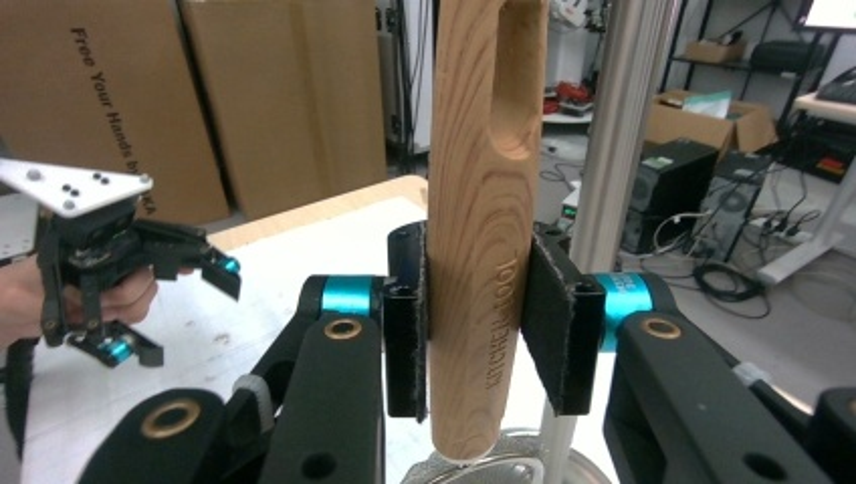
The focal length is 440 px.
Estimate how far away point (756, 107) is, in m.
2.292
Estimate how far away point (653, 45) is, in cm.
14.0
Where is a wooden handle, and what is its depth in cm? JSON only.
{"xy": [491, 35], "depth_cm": 7.2}
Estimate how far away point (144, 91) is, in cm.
157.8
